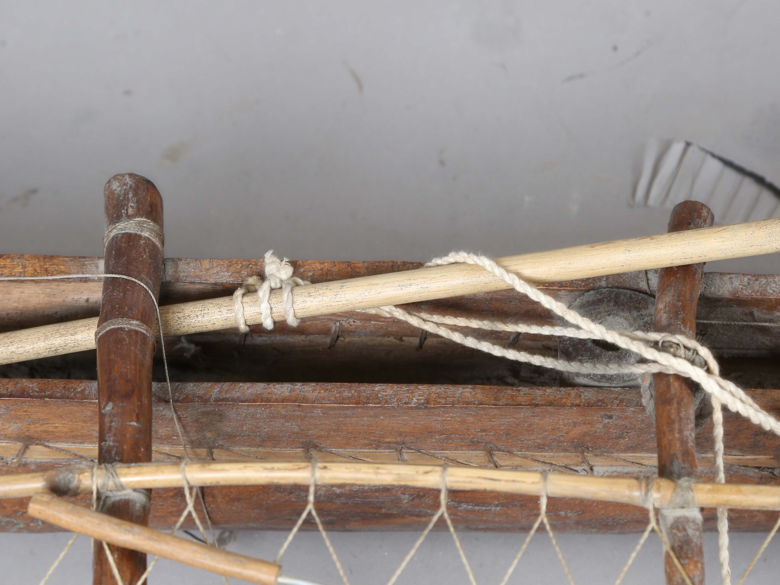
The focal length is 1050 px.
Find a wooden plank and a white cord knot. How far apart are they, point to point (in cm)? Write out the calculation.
Wooden plank: pixel (124, 448), depth: about 23.9 cm
White cord knot: pixel (265, 288), depth: about 26.9 cm
Difference across the image: about 4.8 cm
Depth difference = 26.9 - 23.9 = 3.0 cm
Distance = sqrt(difference across the image^2 + depth difference^2) = sqrt(4.8^2 + 3.0^2) = 5.7 cm
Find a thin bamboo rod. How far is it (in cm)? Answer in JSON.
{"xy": [363, 479], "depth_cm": 23.0}
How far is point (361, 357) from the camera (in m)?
0.313
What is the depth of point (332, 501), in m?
0.300
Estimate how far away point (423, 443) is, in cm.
28.5
